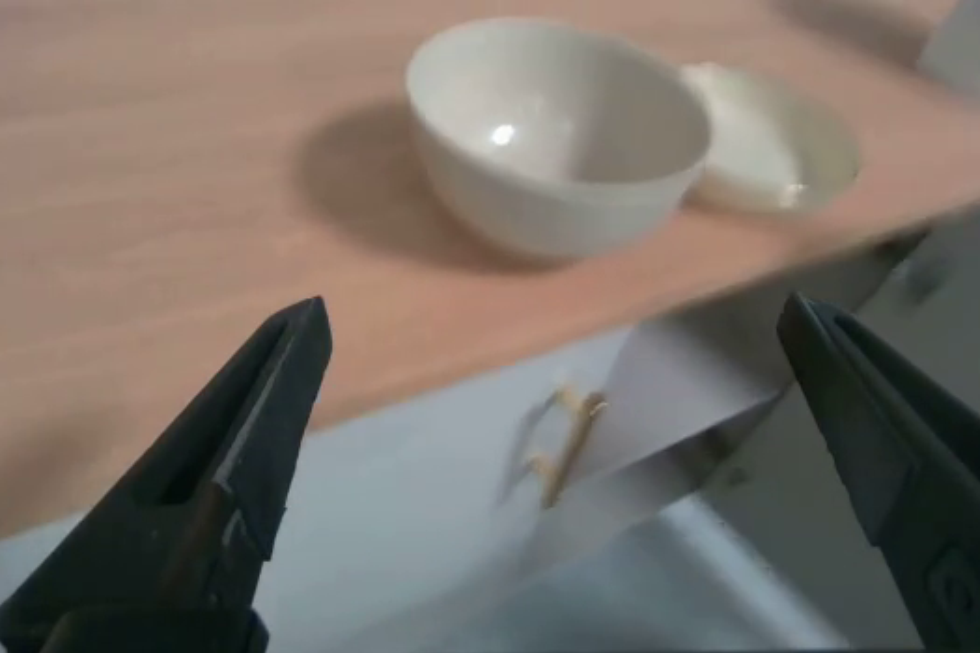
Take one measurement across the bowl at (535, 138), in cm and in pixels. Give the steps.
Real size ≈ 15.0 cm
Endpoints: (417, 138), (710, 138)
Size in the image = 710 - 417 = 293 px
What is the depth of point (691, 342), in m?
0.810
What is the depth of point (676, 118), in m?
0.335
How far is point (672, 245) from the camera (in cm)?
33.6
